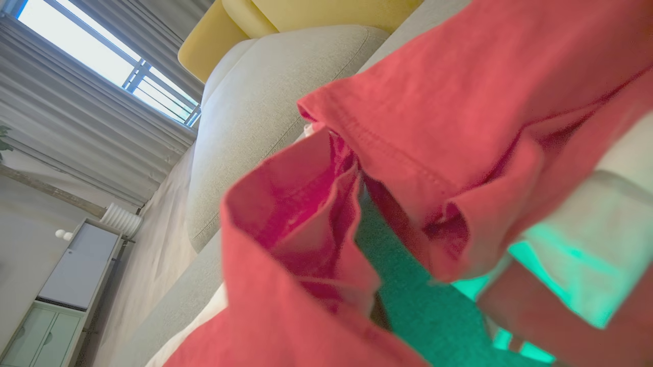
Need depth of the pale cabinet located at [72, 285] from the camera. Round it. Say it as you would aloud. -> one hundred eighty-three centimetres
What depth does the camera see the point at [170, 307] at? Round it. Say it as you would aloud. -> twenty-seven centimetres
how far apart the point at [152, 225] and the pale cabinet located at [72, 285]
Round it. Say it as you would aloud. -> seventy-seven centimetres
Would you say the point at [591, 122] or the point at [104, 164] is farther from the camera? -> the point at [104, 164]
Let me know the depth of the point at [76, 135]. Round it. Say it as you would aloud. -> two hundred eighty-two centimetres
